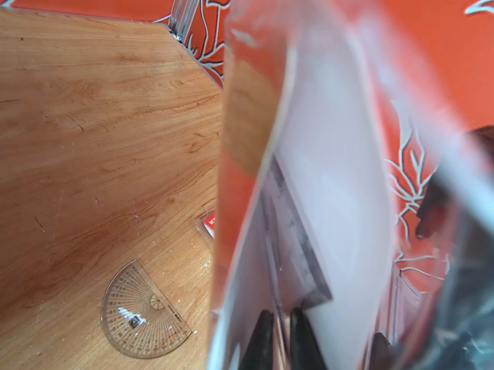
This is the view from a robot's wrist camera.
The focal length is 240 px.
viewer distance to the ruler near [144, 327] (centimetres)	23.7
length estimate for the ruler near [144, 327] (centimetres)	8.7
